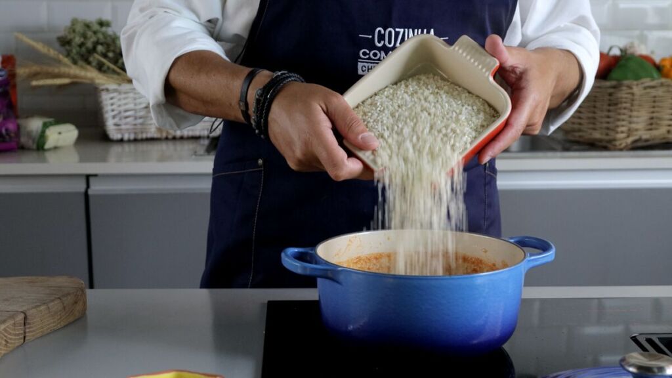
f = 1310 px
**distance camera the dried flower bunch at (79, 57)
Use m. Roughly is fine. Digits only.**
2.7

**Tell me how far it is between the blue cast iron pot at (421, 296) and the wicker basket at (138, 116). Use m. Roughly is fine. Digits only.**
1.4

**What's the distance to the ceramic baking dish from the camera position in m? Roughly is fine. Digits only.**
1.6

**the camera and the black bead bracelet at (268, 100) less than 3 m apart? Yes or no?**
Yes

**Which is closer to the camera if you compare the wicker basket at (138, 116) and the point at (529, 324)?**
point at (529, 324)

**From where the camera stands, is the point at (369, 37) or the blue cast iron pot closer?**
blue cast iron pot

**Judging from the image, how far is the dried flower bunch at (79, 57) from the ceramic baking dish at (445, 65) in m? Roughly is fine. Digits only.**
1.3

